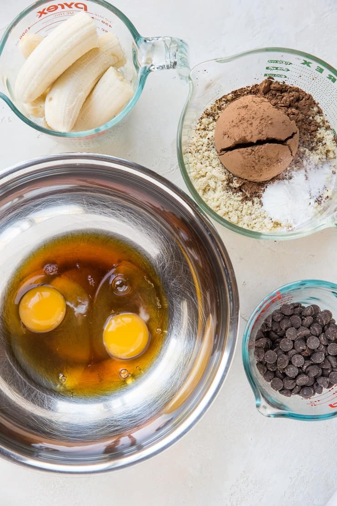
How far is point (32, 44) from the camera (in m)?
0.647
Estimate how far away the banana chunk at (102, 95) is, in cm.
65.1
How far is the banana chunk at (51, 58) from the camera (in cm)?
63.3
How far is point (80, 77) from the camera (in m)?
0.645
